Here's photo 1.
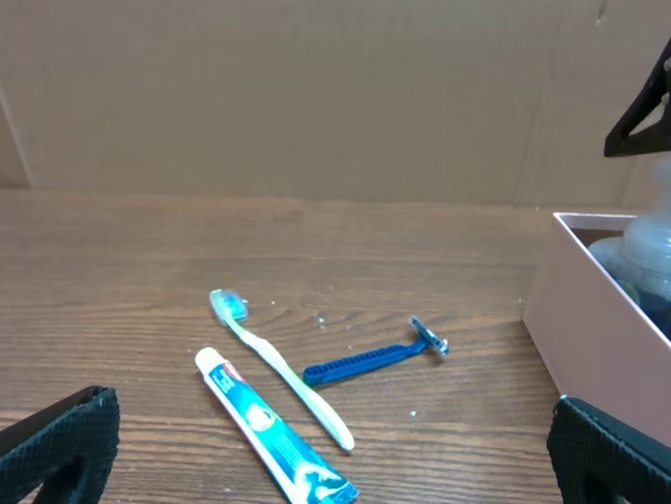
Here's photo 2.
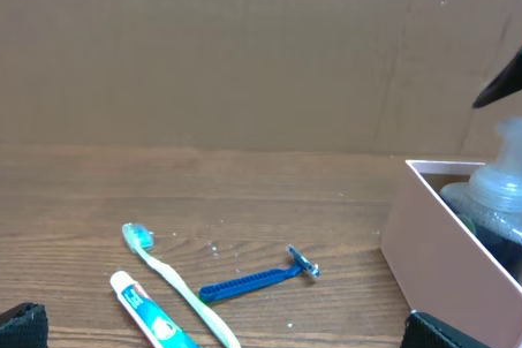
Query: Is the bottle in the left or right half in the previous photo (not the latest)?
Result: Right
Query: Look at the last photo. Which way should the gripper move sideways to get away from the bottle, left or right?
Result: Left
